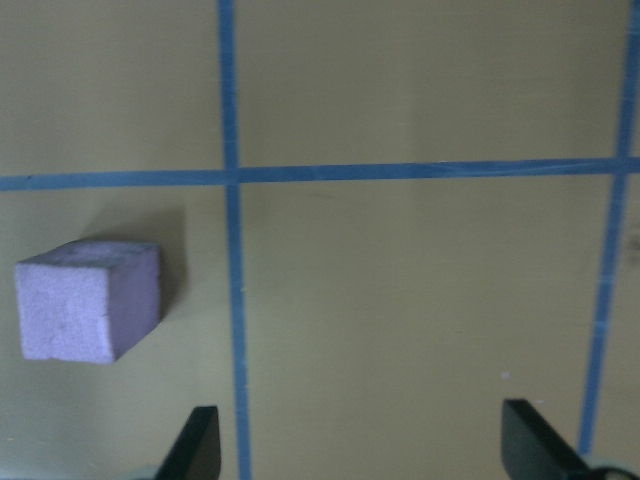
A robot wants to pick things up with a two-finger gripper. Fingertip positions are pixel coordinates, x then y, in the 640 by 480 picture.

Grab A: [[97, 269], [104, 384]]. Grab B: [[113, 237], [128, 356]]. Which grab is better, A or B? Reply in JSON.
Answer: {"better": "B", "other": "finger_hits_object"}

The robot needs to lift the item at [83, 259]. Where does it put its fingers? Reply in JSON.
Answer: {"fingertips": [[87, 232], [131, 358]]}

